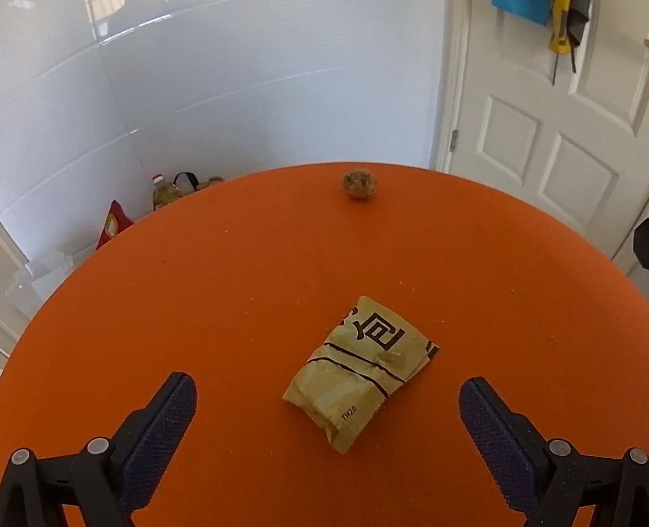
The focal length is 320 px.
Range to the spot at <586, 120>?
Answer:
The spot at <586, 120> sits about 615 millimetres away.
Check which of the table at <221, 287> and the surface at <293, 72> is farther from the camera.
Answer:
The more distant is the surface at <293, 72>.
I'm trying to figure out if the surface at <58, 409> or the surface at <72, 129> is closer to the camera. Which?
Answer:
Closer: the surface at <58, 409>
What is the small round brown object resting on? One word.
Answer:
Table
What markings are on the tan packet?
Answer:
It has dark printed characters and dark curved lines.
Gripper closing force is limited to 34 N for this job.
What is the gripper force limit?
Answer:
The gripper closing force is limited to 34 N.
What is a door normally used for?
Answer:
It is used to open or close off the way into a room or space.
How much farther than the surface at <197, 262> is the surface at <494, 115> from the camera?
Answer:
My estimate is 655 millimetres.
